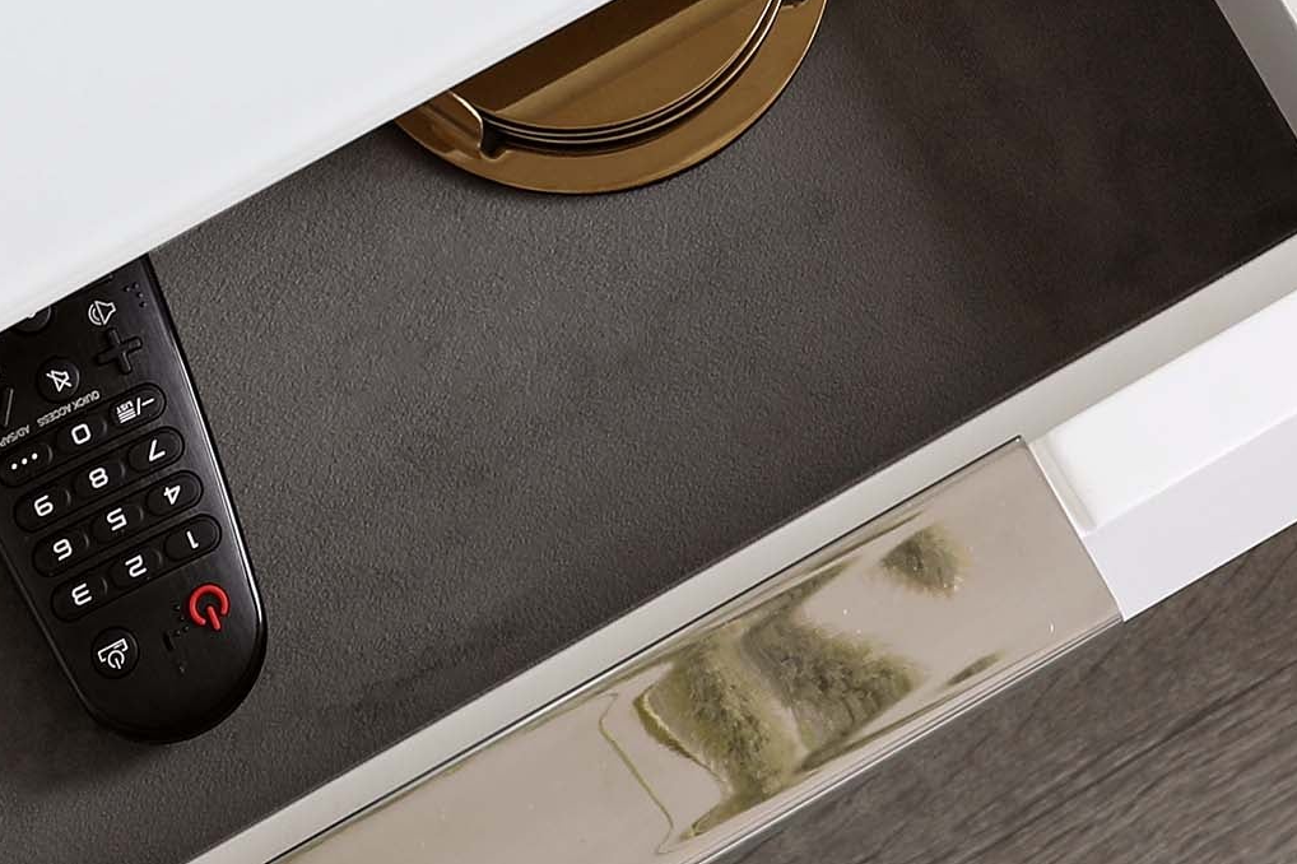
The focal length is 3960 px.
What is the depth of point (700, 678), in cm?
76.9
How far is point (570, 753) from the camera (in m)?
0.77
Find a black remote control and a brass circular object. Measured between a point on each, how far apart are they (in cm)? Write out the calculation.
Black remote control: at (111, 506), depth ≈ 85.5 cm
Brass circular object: at (647, 66), depth ≈ 89.7 cm
Gap across the image ≈ 14.8 cm
Depth gap = 89.7 - 85.5 = 4.2 cm
Distance = √(gap across the image² + depth gap²) = √(14.8² + 4.2²) = 15.4 cm
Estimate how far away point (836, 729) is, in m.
0.77
